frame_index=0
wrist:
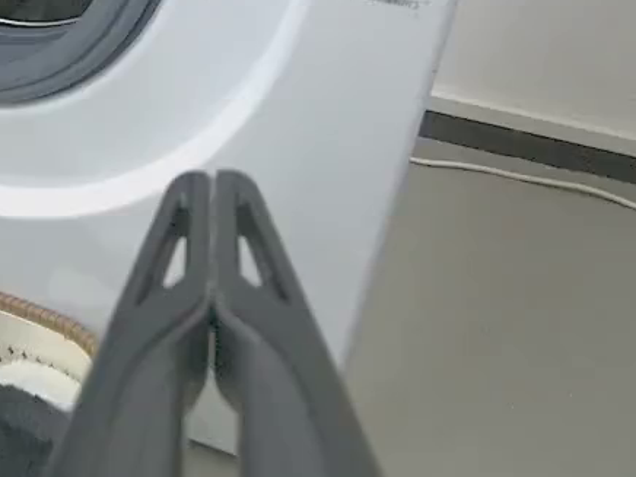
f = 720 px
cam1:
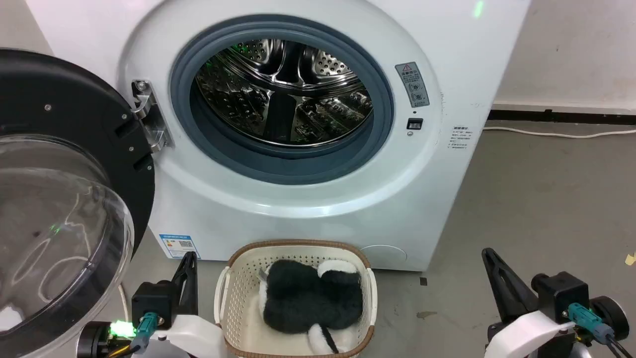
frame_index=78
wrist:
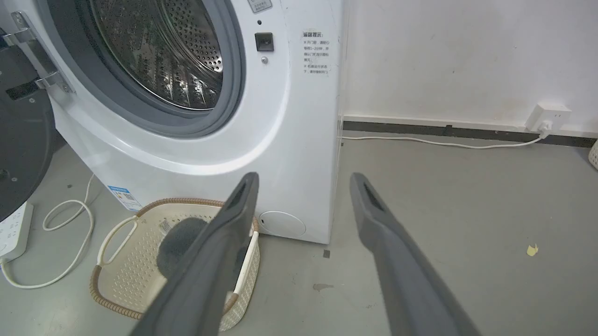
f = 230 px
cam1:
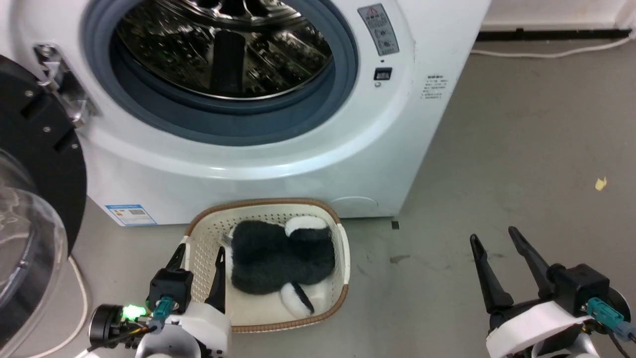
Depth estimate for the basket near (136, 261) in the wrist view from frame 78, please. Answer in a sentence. From where the picture was taken, the basket near (136, 261) in the wrist view from frame 78 is about 0.505 m away.
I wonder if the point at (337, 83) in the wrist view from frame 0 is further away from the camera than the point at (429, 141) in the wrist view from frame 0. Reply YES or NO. NO
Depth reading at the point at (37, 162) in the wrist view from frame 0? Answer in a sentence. From the lens, the point at (37, 162) in the wrist view from frame 0 is about 0.448 m away.
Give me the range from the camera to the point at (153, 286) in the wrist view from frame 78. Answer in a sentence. The point at (153, 286) in the wrist view from frame 78 has a depth from the camera of 0.534 m.
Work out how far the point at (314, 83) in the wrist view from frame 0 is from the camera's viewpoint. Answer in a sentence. The estimated depth of the point at (314, 83) in the wrist view from frame 0 from the camera is 0.345 m.
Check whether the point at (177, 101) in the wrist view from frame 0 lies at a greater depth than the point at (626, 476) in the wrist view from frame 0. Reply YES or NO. NO
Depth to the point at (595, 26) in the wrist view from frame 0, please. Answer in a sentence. Along the camera's viewing axis, the point at (595, 26) in the wrist view from frame 0 is 0.855 m out.
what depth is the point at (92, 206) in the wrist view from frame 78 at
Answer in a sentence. Relative to the camera, the point at (92, 206) in the wrist view from frame 78 sits at a depth of 0.746 m.
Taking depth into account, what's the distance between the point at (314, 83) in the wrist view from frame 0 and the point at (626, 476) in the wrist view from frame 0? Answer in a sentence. From the point at (314, 83) in the wrist view from frame 0 to the point at (626, 476) in the wrist view from frame 0 it is 0.523 m.
